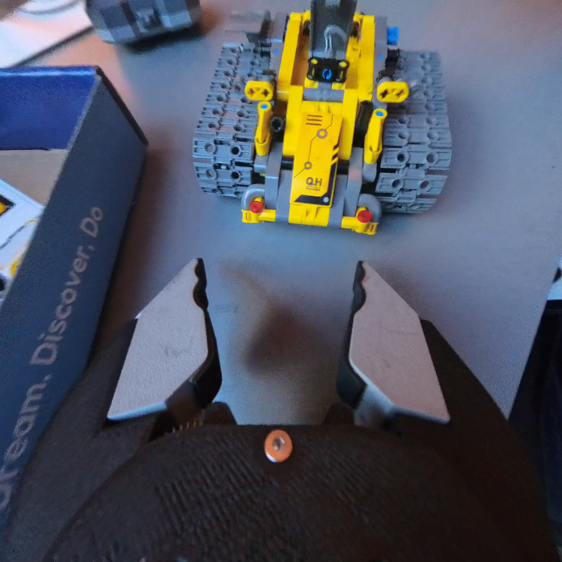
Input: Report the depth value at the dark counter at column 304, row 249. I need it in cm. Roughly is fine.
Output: ~17 cm
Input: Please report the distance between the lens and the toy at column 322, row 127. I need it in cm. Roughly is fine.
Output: ~14 cm
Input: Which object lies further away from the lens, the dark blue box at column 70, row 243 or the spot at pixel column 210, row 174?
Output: the spot at pixel column 210, row 174
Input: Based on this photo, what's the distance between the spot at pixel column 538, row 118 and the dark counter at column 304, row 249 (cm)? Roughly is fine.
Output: ~23 cm
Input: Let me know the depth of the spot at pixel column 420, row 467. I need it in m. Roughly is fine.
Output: ~0.05 m
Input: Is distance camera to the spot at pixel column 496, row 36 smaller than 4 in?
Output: no
